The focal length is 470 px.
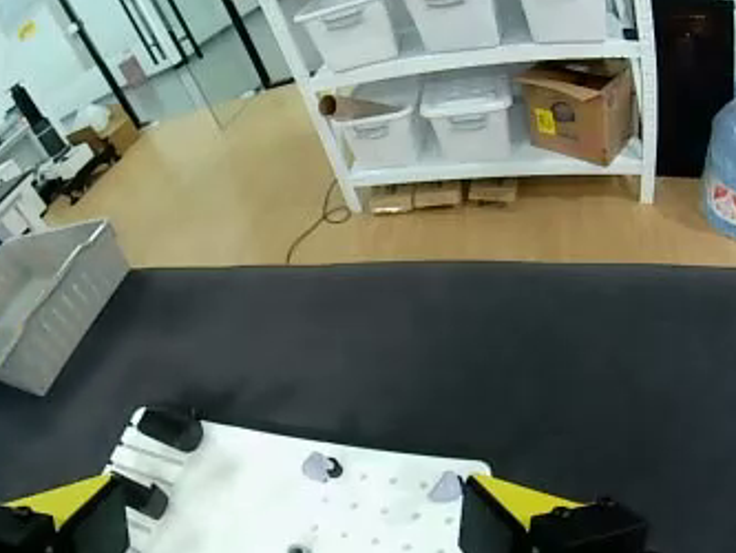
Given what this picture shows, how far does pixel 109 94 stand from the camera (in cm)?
370.2

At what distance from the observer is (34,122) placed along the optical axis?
2.859 meters

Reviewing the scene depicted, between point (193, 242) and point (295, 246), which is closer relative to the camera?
point (295, 246)

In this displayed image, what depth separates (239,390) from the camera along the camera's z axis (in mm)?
364

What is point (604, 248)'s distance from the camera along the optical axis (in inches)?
53.70

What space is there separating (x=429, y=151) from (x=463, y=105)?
0.904 feet

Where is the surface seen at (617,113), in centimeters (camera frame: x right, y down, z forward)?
(83.6, -54.7, 132.8)

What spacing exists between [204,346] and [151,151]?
3434mm

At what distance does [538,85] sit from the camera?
4.412 feet

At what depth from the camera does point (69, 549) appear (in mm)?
63

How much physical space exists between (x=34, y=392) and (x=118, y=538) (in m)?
0.471

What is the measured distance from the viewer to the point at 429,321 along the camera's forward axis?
1.187ft

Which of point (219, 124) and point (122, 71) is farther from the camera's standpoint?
point (122, 71)

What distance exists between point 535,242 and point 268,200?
1235 millimetres

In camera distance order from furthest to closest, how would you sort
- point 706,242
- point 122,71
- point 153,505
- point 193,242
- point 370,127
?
point 122,71, point 193,242, point 370,127, point 706,242, point 153,505

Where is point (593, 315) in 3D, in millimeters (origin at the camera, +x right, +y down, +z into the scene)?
(168, 25, 319)

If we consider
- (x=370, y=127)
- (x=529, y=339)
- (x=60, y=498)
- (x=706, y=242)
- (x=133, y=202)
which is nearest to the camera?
(x=60, y=498)

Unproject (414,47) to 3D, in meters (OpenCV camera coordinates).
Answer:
(0.167, -0.740, 1.384)

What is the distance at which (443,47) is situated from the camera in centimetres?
130.0

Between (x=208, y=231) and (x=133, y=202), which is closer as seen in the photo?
(x=208, y=231)

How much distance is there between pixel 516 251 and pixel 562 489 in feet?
4.272

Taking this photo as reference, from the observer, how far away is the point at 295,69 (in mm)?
1468

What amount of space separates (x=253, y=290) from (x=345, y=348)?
138 mm
